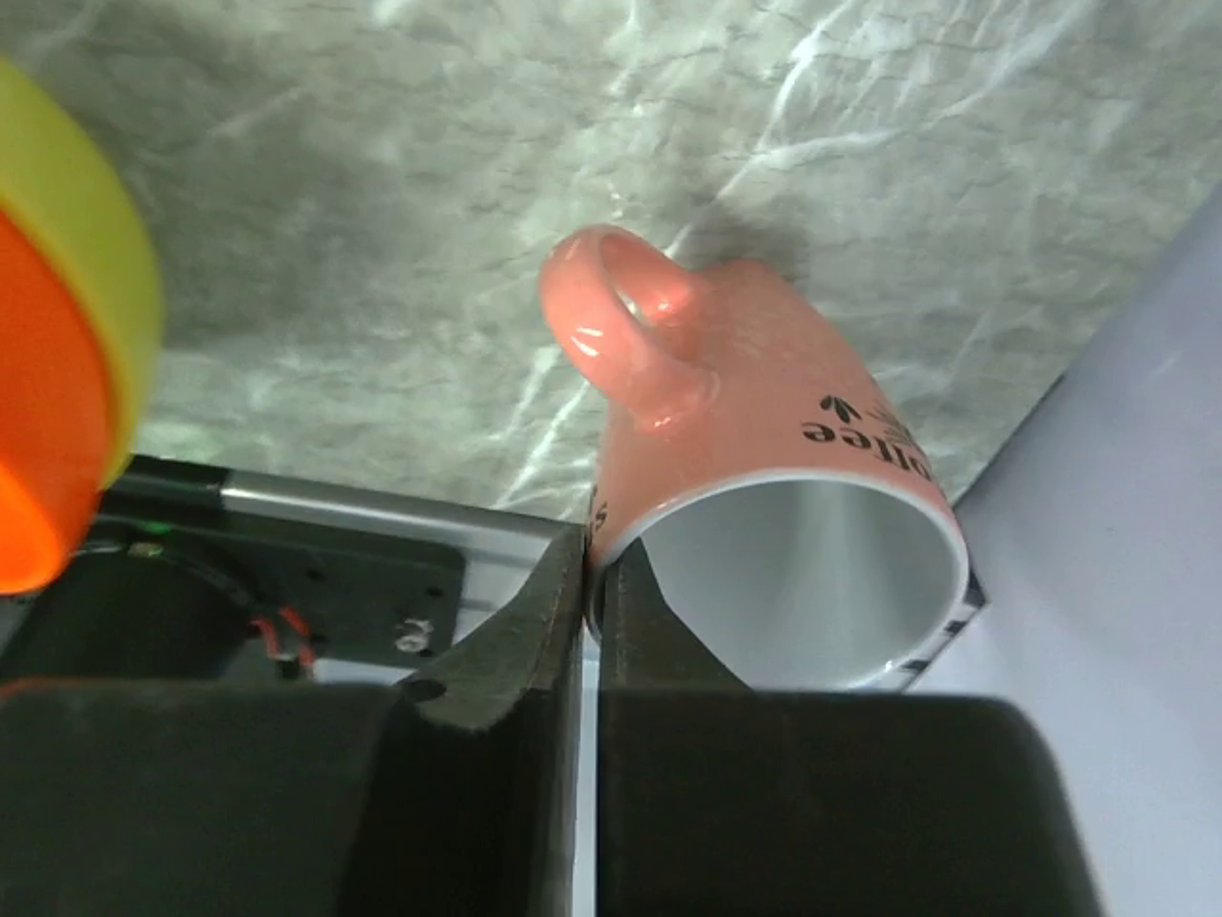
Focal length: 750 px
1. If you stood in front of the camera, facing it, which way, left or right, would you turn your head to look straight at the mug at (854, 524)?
Left.
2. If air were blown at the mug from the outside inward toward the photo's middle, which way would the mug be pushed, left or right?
Left.
